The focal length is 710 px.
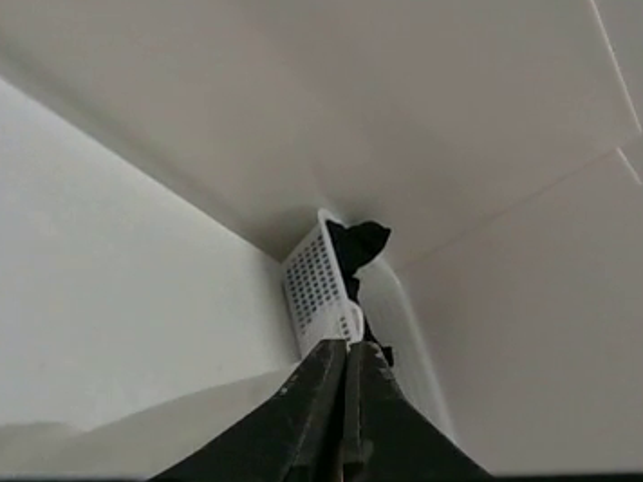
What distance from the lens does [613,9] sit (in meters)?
0.853

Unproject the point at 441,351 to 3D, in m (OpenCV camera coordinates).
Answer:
(0.189, 0.173, 1.088)

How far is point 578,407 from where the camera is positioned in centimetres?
93.0

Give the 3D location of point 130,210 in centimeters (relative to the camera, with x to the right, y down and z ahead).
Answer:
(-20.6, -3.2, 78.3)

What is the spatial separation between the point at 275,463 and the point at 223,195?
880 millimetres

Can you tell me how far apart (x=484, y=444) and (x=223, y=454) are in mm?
966

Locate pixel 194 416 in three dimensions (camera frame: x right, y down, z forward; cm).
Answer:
(-12.2, 17.0, 68.1)

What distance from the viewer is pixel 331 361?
132mm

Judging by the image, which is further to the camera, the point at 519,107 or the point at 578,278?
the point at 578,278

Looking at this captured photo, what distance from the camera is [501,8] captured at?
80.5cm

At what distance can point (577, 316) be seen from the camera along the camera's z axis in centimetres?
98.5

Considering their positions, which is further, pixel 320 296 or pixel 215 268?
pixel 320 296

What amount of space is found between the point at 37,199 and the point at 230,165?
11.59 inches

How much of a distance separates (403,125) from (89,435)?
55.1 cm

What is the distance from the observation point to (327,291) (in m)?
0.930

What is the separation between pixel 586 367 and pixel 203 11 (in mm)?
670

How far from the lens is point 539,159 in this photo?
1.029 meters

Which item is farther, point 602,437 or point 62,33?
point 602,437

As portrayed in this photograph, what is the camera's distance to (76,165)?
0.743 m

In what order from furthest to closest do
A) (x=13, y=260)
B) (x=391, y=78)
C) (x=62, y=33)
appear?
(x=391, y=78) > (x=62, y=33) > (x=13, y=260)

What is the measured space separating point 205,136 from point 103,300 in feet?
0.900

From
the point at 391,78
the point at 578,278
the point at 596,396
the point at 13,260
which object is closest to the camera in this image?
the point at 13,260

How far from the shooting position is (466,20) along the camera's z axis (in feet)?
2.653
